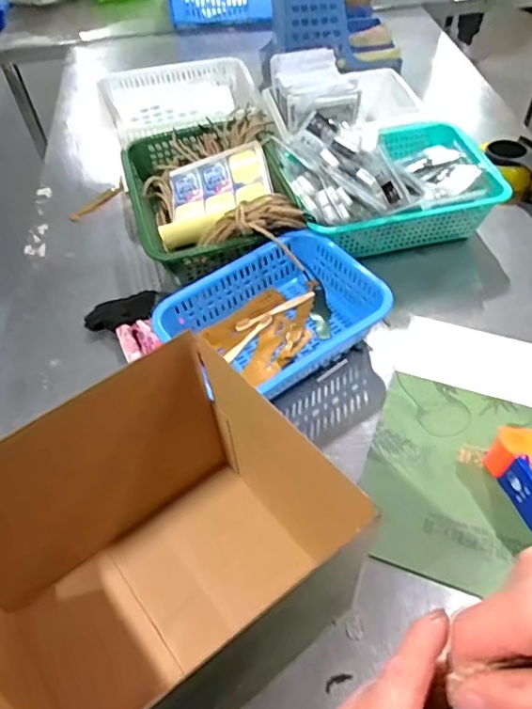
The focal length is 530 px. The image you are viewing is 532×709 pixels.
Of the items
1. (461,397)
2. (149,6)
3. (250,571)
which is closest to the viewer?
(250,571)

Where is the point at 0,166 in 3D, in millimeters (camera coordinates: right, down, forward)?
(-1104, -779, 2215)

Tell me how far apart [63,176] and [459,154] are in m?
0.865

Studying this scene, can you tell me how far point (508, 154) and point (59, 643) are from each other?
107.4 centimetres

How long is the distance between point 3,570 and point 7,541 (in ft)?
0.117

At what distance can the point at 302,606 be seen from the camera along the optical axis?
59.4 centimetres

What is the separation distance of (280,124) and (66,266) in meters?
0.493

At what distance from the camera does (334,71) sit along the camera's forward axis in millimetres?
1027

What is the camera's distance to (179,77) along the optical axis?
1.232 m

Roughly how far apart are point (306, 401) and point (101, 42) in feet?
4.888

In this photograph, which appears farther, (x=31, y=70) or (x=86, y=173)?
(x=31, y=70)

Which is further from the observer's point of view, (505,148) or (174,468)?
(505,148)

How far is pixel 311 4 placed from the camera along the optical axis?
103.3 cm

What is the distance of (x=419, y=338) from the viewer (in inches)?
32.86

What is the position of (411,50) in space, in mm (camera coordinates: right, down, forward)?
(395, -828, 1451)

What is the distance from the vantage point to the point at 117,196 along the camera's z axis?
109.0cm

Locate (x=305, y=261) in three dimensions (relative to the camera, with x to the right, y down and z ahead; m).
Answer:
(0.066, -0.152, 0.878)

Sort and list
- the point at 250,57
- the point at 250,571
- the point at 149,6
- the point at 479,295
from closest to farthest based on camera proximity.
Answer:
the point at 250,571, the point at 479,295, the point at 250,57, the point at 149,6

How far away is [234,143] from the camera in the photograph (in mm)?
1074

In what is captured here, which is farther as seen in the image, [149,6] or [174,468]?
[149,6]

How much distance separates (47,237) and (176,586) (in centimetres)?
71.9

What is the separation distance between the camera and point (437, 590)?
603mm

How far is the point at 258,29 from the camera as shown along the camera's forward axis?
1.502 m
